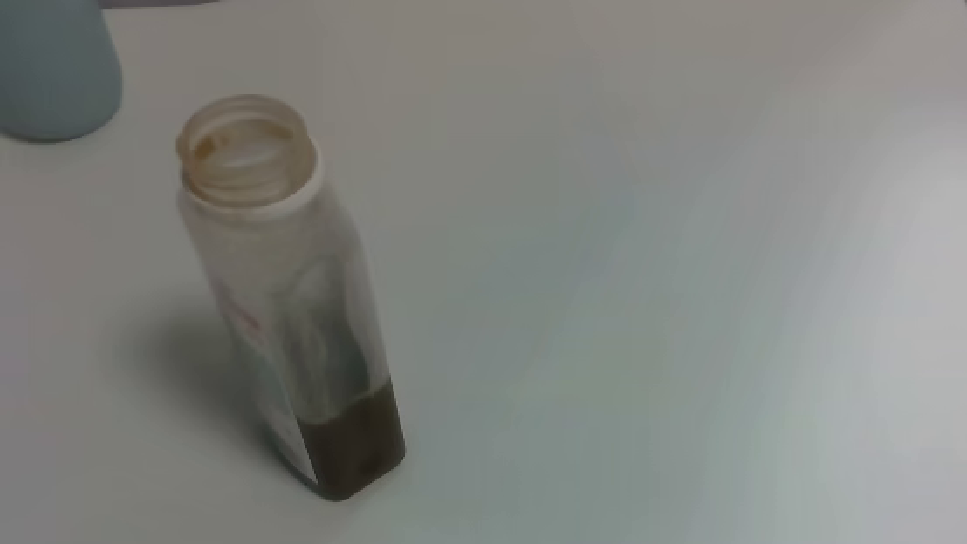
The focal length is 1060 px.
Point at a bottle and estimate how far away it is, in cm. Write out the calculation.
Position in the image: (288, 299)
Edge pixels: (225, 322), (366, 265)
Span in the image = √((366 - 225)² + (322 - 265)²) = 152 px
Actual span ≈ 5.1 cm
Distance from the camera = focal length · actual span / span in the image = 1060 · 5.1 / 152 = 35.6 cm
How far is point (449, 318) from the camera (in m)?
0.470
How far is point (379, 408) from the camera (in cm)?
39.1
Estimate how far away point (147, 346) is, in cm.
45.3
